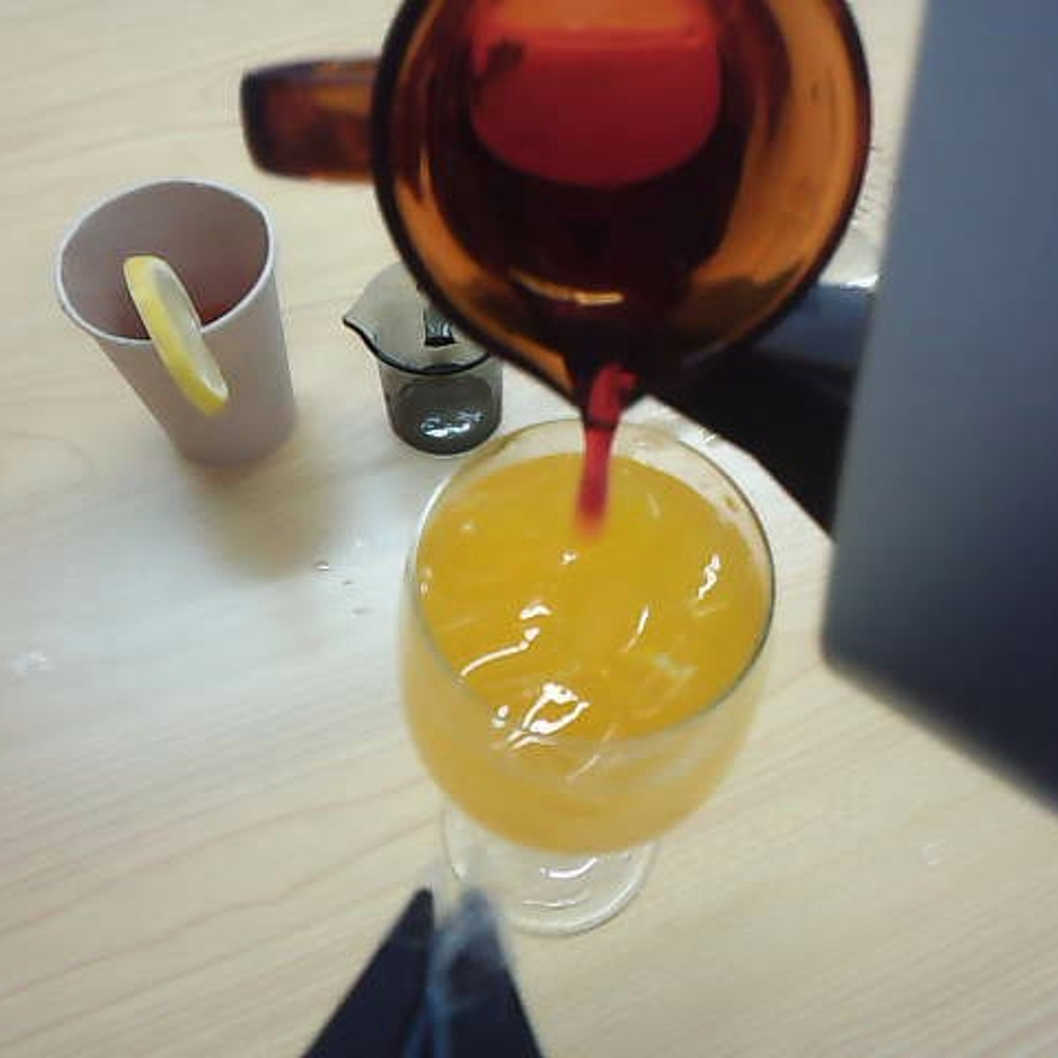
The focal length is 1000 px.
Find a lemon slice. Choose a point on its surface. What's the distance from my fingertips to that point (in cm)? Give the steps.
Where the fingertips would meet: pixel (443, 932), depth: about 9.5 cm
Lemon slice: pixel (157, 292), depth: about 30.2 cm
Ahead = object depth - fingertip depth = 30.2 - 9.5 = 20.7 cm
Right of the fingertips: about -10.6 cm
Down from the fingertips: about -11.0 cm
Distance = sqrt(ahead^2 + right^2 + down^2) = sqrt(20.7^2 + (-10.6)^2 + (-11.0)^2) = 25.7 cm
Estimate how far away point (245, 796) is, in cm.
35.1
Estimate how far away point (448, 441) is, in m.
0.412
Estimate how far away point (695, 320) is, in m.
0.137
